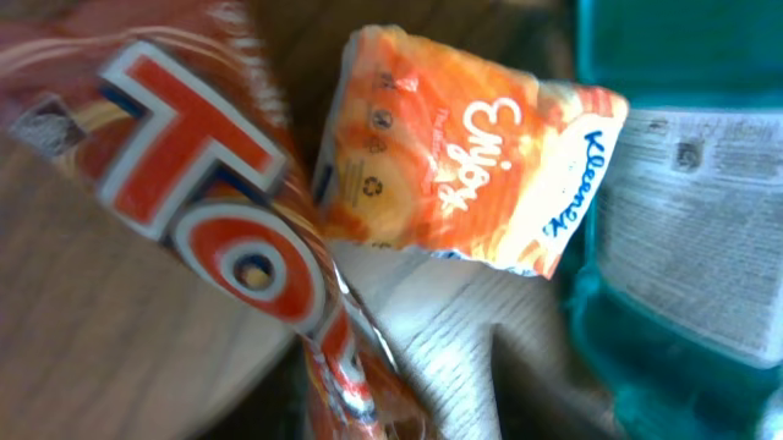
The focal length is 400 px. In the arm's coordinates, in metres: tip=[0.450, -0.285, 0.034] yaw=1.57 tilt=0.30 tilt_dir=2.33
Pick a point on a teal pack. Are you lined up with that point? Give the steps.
Teal pack: at (675, 306)
Going straight down, the gripper lands at: (362, 296)
Offset right in the image ≈ 0.078 m
Offset up in the image ≈ 0.010 m, ignoring height (the point only appears below the landing spot because of the viewpoint)
Image right, in the arm's axes = (cos(yaw), sin(yaw)) = (cos(1.57), sin(1.57)) = (0.001, 1.000)
Image up, in the arm's axes = (-sin(yaw), cos(yaw)) = (-1.000, 0.001)
Move = offset right × image right + offset up × image up = 0.078 × (0.001, 1.000) + 0.010 × (-1.000, 0.001) = (-0.010, 0.078) m
Goal = tip + move = (0.450, -0.285) + (-0.010, 0.078) = (0.440, -0.207) m
Length of the move = √((-0.010)² + 0.078²) = 0.079 m
Lined up (within 0.02 m)? 0.079 ≥ 0.02, so no
